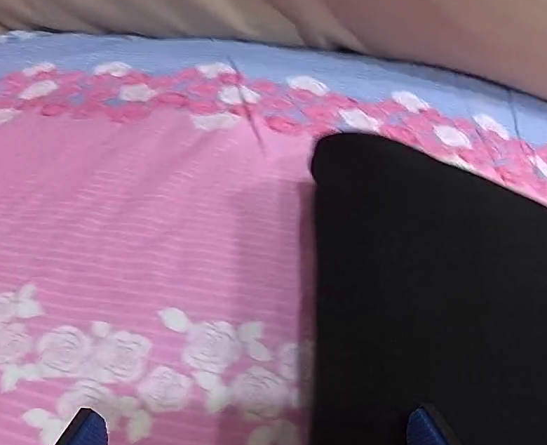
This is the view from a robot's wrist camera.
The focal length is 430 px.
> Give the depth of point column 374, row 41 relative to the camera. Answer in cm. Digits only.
44.0
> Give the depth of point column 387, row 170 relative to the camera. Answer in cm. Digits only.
21.2
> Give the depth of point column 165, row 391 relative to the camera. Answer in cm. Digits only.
15.7
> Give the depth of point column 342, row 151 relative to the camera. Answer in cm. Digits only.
23.1
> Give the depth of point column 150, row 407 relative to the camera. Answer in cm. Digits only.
15.0
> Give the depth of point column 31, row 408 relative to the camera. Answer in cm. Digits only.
14.0
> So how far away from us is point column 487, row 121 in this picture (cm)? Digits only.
41.4
